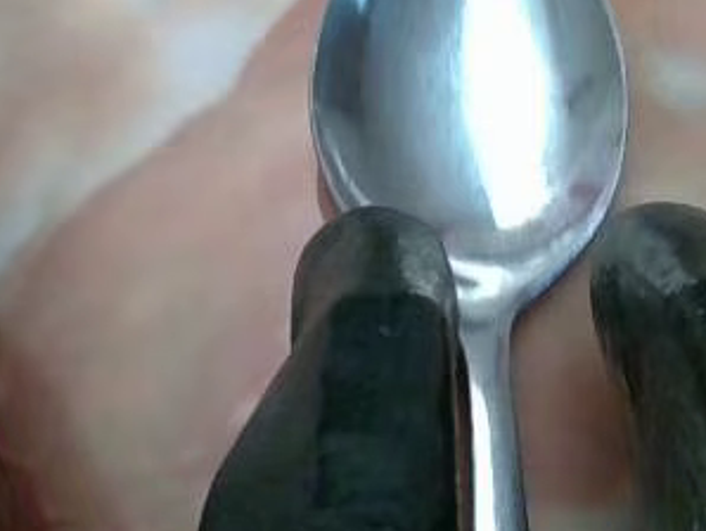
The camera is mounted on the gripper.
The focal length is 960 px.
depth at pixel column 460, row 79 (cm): 13
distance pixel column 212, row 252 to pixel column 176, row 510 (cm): 3
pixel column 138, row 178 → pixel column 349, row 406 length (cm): 8
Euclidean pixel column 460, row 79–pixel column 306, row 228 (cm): 3
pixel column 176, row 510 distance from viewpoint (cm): 11
